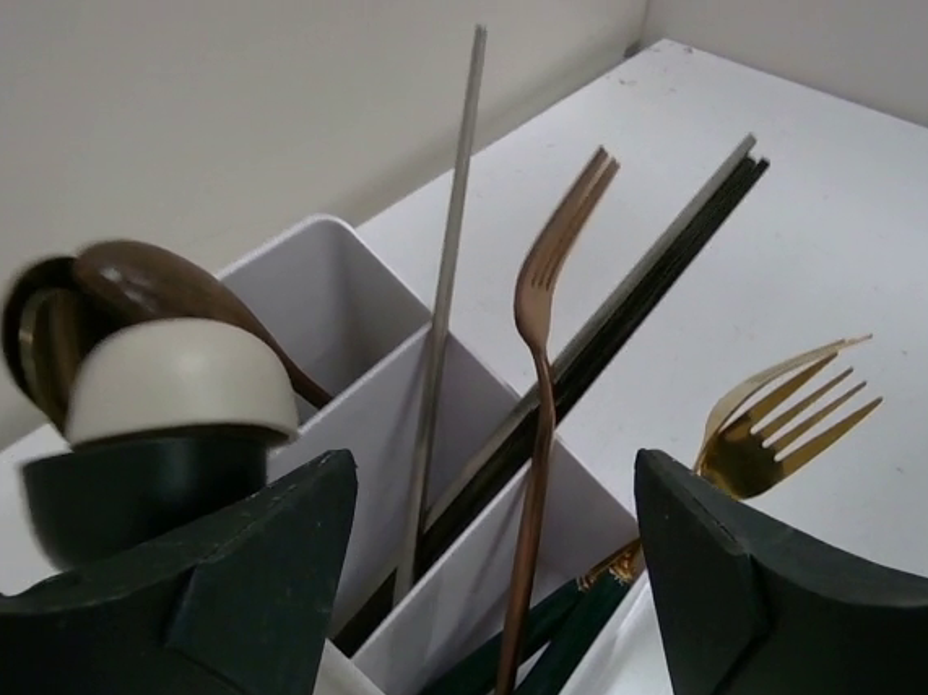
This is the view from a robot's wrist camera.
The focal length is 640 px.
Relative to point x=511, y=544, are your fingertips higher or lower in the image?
Higher.
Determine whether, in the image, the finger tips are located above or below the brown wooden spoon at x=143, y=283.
Below.
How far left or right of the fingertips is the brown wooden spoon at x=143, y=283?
Left 8.2 centimetres.
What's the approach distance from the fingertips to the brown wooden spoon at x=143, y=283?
3.3 centimetres.
